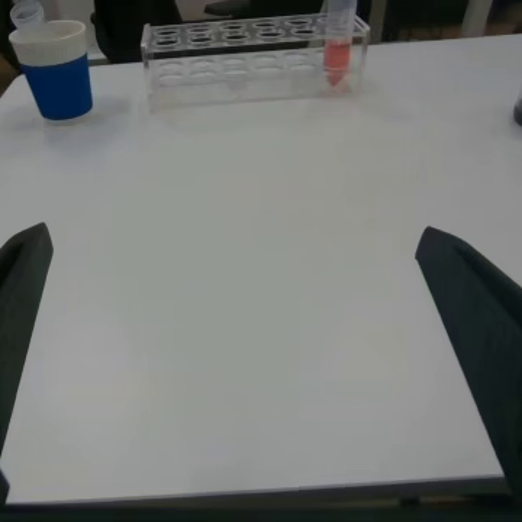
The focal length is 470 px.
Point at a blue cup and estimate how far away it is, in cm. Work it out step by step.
Location: (50, 44)
Opposite edges: (26, 78), (87, 64)
Span in the image = √((87 − 26)² + (78 − 64)²) = 63 px
Actual span ≈ 6.3 cm
Depth = focal length × actual span ÷ span in the image = 470 × 6.3 ÷ 63 = 47.0 cm
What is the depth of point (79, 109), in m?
0.509
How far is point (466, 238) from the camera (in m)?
0.335
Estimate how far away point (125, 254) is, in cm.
34.4
